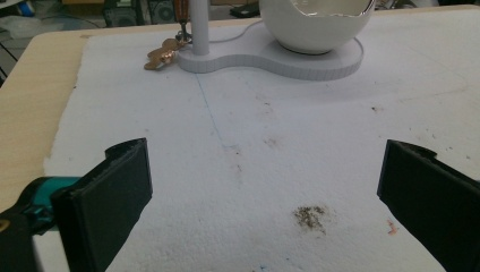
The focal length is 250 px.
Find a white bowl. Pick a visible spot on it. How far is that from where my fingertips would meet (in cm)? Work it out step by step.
Where the fingertips would meet: pixel (262, 149), depth ≈ 11.2 cm
White bowl: pixel (313, 25), depth ≈ 26.1 cm
Ahead = object depth − fingertip depth = 26.1 − 11.2 = 14.9 cm
Right of the fingertips ≈ 6.8 cm
Down from the fingertips ≈ -12.3 cm
Total distance = √(ahead² + right² + down²) = √(14.9² + 6.8² + (-12.3)²) = 20.5 cm
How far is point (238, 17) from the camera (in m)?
2.15
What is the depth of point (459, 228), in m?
0.06
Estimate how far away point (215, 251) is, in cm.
14.8
